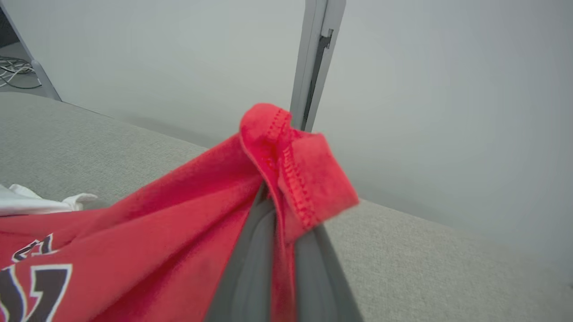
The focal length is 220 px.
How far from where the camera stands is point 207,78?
1.688ft

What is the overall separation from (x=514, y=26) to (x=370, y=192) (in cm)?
43.9

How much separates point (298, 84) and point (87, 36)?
0.547 meters

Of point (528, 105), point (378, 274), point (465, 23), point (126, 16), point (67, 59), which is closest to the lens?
point (378, 274)

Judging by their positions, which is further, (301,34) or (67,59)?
(67,59)

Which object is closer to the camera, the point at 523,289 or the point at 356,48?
the point at 523,289

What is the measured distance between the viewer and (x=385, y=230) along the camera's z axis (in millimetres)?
298

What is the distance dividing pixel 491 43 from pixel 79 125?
0.693m

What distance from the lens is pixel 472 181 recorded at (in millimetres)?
505

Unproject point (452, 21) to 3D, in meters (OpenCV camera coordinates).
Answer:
(0.266, -0.217, 0.336)

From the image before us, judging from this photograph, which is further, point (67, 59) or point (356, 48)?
point (67, 59)

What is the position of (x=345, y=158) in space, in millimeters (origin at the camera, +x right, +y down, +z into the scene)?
(155, 1, 562)

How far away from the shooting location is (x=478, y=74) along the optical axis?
1.214 feet

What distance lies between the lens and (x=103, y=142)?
33.2 cm

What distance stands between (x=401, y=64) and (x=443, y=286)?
35.6 cm

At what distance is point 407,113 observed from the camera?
0.449m

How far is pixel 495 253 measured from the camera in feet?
0.984

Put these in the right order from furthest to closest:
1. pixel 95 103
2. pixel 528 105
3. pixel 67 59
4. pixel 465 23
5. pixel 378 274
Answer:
1. pixel 95 103
2. pixel 67 59
3. pixel 528 105
4. pixel 465 23
5. pixel 378 274

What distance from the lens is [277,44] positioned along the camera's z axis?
1.413 ft

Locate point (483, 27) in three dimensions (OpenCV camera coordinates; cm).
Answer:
(31.2, -20.5, 32.9)

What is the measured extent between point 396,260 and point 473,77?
1.150 ft

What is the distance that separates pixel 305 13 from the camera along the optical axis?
1.268 feet

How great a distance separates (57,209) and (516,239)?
0.970 metres
